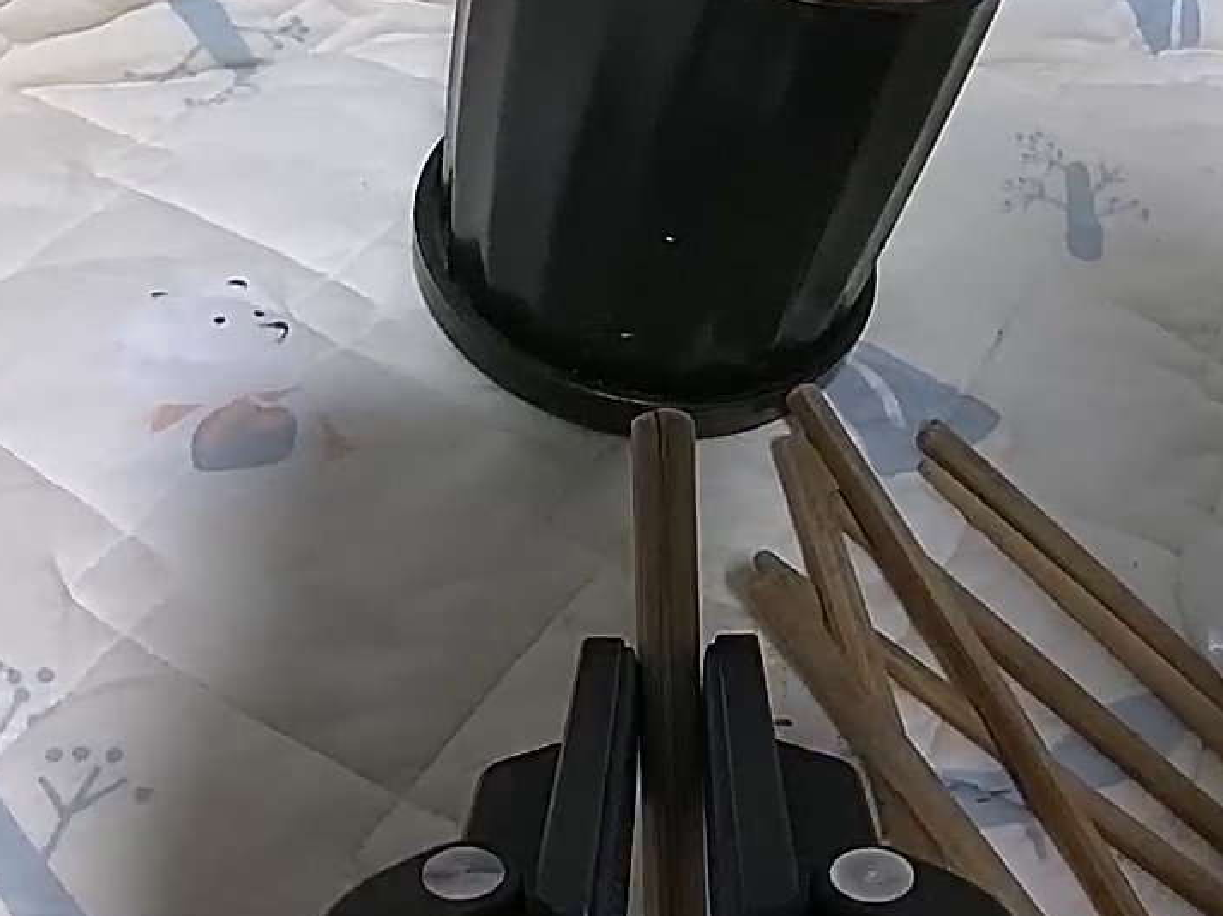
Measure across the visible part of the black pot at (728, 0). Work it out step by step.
True size ~ 9.2 cm
Edges: (452, 66), (928, 152)
Size in the image = sqrt((928 - 452)**2 + (152 - 66)**2) = 484 px
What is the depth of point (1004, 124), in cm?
33.9
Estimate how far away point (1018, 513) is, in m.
0.234
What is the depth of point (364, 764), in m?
0.173
